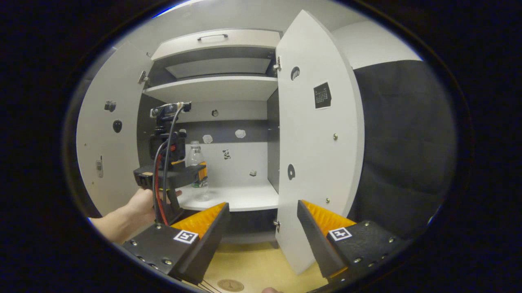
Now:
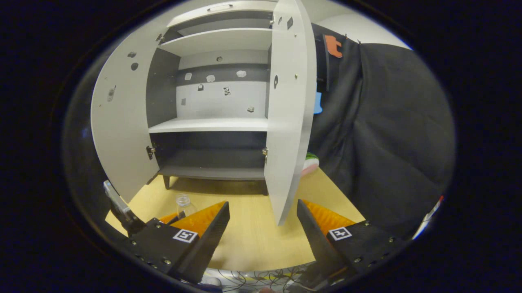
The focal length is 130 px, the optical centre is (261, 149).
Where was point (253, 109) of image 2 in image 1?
[255, 173]
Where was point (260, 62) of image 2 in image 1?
[260, 118]
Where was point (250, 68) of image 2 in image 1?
[249, 126]
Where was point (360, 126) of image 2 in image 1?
hidden
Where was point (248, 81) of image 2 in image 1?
[249, 143]
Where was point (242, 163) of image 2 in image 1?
[251, 228]
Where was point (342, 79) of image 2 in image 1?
hidden
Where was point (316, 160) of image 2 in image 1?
hidden
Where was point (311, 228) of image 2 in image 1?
on the gripper
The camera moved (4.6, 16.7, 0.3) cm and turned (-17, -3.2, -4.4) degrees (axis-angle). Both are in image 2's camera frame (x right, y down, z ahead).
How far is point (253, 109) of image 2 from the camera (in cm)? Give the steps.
In image 1: (255, 173)
Lens distortion: too large to triangulate
Depth ≈ 61.2 cm
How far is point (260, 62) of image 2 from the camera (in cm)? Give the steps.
In image 1: (260, 118)
Lens distortion: too large to triangulate
Depth ≈ 51.5 cm
